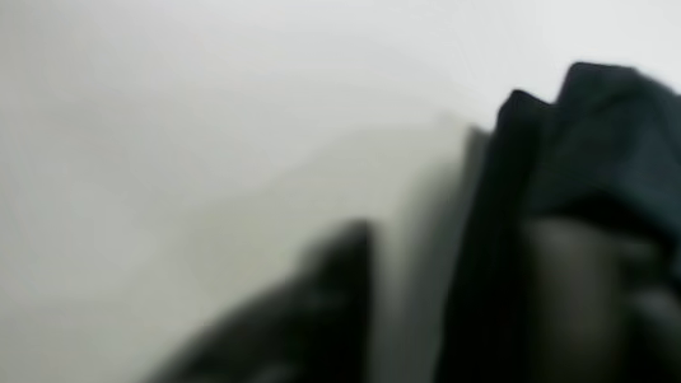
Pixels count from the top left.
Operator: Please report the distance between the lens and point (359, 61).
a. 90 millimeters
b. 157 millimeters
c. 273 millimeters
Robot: b
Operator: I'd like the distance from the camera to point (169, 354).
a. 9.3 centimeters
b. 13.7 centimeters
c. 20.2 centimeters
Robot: b
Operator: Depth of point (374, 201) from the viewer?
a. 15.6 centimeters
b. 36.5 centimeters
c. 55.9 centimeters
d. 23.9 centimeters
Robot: a
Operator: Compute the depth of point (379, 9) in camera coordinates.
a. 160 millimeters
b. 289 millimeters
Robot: a
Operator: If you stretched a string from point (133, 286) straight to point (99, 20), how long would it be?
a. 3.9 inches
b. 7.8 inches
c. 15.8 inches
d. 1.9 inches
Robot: d
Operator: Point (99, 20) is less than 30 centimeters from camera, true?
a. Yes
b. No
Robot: a
